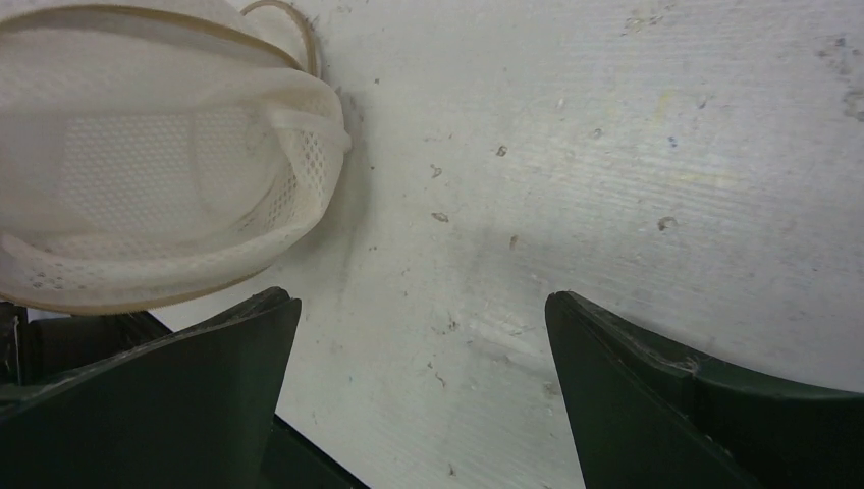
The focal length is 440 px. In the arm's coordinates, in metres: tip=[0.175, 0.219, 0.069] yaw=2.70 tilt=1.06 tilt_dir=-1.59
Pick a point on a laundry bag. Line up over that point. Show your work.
Laundry bag: pixel (175, 142)
Spot straight below the gripper: (506, 289)
Offset right in the picture ≈ -0.105 m
Offset up in the picture ≈ 0.063 m
Picture right, in the arm's axes = (cos(yaw), sin(yaw)) = (cos(2.70), sin(2.70)) = (-0.904, 0.427)
Picture up, in the arm's axes = (-sin(yaw), cos(yaw)) = (-0.427, -0.904)
Move = offset right × picture right + offset up × picture up = -0.105 × (-0.904, 0.427) + 0.063 × (-0.427, -0.904) = (0.068, -0.102) m
Target = tip + move = (0.175, 0.219) + (0.068, -0.102) = (0.243, 0.117) m
Length of the move = √(0.068² + (-0.102)²) = 0.123 m
Lined up before the move (within 0.02 m)? 0.123 ≥ 0.02, so no
